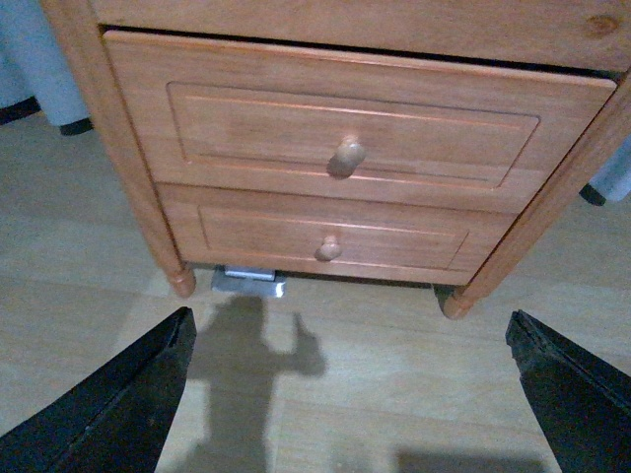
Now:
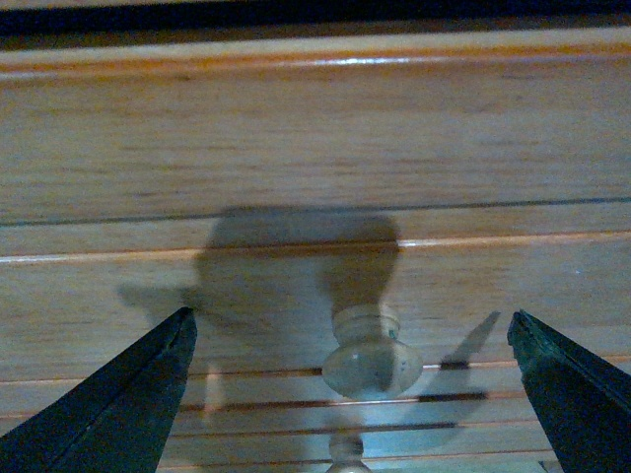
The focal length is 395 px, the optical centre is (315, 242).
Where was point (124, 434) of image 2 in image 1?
on the gripper
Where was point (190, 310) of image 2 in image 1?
on the gripper
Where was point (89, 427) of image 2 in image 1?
on the gripper
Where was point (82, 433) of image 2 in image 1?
on the gripper
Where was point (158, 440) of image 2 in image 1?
on the gripper
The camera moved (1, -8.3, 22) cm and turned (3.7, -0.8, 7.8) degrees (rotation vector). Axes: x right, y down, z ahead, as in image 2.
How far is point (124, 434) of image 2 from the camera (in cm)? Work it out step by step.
Match in image 1: it moves with the camera, so can't triangulate
Depth ≈ 7.2 cm
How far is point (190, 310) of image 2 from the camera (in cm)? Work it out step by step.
Match in image 1: it moves with the camera, so can't triangulate
Depth ≈ 9.7 cm
